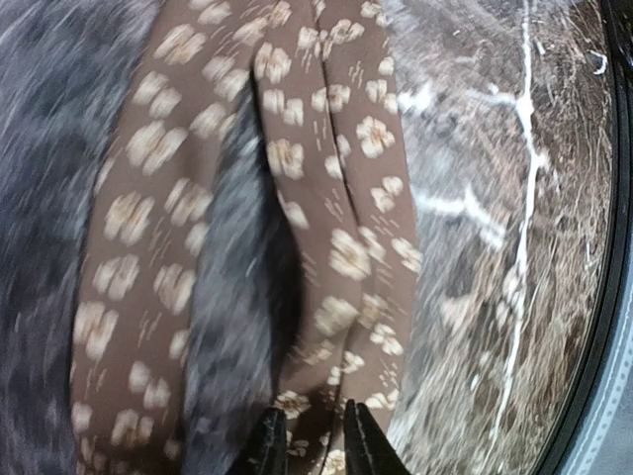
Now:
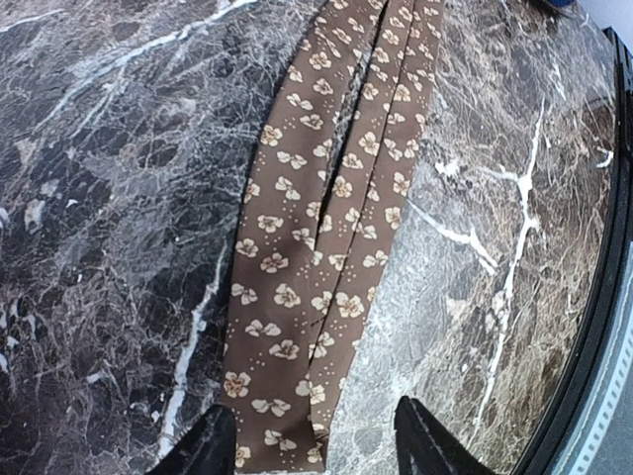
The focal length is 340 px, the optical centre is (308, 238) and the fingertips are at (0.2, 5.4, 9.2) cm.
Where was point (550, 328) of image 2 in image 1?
[571, 293]
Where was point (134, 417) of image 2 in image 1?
out of view
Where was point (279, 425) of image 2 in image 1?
out of view
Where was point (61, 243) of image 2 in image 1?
out of view
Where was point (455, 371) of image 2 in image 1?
[463, 390]
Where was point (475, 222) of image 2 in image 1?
[470, 175]
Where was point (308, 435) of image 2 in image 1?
out of view
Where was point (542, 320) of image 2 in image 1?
[562, 286]
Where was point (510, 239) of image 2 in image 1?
[518, 190]
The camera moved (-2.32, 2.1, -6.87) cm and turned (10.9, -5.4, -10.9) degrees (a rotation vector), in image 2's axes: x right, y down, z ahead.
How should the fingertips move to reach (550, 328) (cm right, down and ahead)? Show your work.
In image 1: (571, 293)
Lens distortion: large, but it mostly cancels out here
With the camera's turn undone = (571, 293) rotated by (-10.9, 5.4, 10.9) degrees = (623, 431)
Disparity in y = 431 − 328 = 103 px
Pixels from centre = 431 − 238 = 193 px
Depth = (focal length × move down − pixels from centre × move ahead) / disparity = (340 × 2.1 − 193 × (-6.87)) / 103 = (714 − (-1325.91)) / 103 = 2039.91 / 103 = 19.8 cm
Right of the camera ≈ 17.6 cm
Down from the camera ≈ 6.5 cm
From the fingertips = (right, down, depth) − fingertips = (17.6, 6.5, 19.8) − (0.2, 5.4, 9.2) = (17.4, 1.1, 10.6) cm
Between the fingers? no
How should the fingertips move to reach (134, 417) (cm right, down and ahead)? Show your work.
In image 1: out of view, so can't triangulate
Depth ≈ 12.7 cm
Right of the camera ≈ -8.0 cm
Down from the camera ≈ 8.2 cm
From the fingertips = (right, down, depth) − fingertips = (-8.0, 8.2, 12.7) − (0.2, 5.4, 9.2) = (-8.2, 2.8, 3.5) cm
Between the fingers? no
